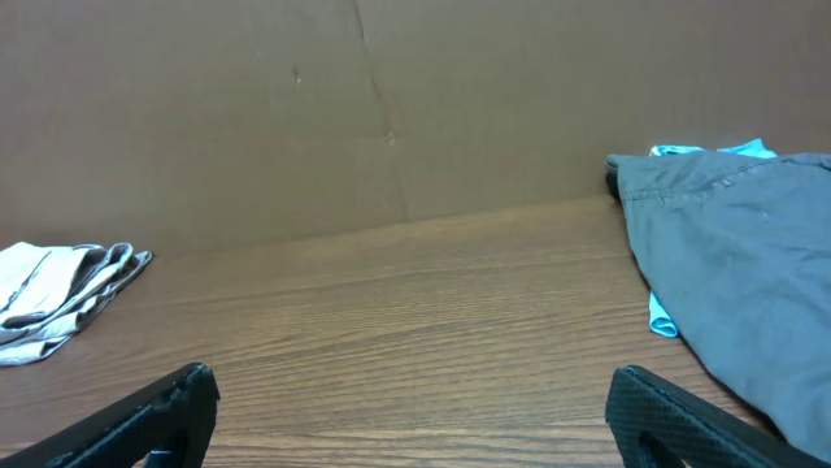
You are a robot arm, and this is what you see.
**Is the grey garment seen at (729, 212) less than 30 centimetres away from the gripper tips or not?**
no

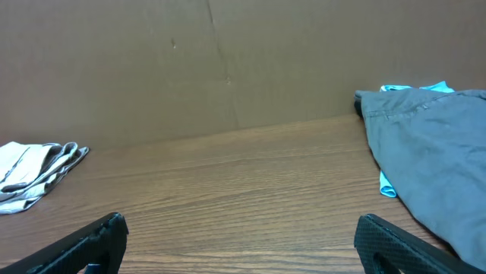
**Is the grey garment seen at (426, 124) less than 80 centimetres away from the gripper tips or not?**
yes

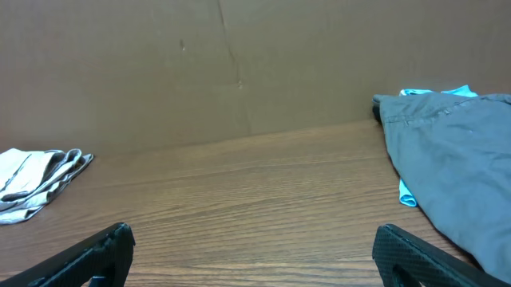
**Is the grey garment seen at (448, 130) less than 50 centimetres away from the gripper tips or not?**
yes

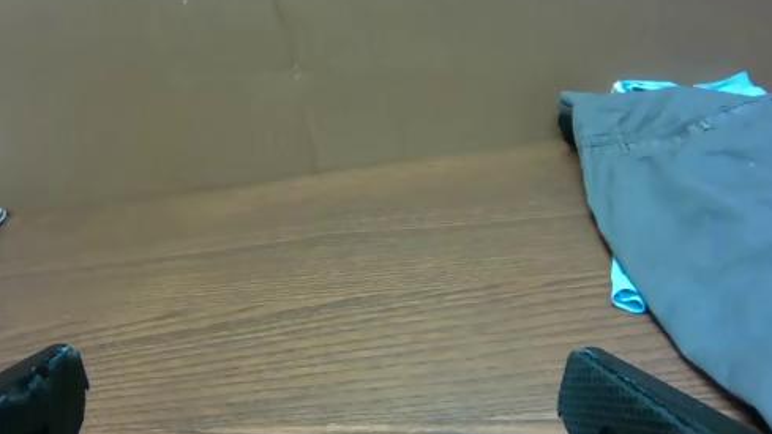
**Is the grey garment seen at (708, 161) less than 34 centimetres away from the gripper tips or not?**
no

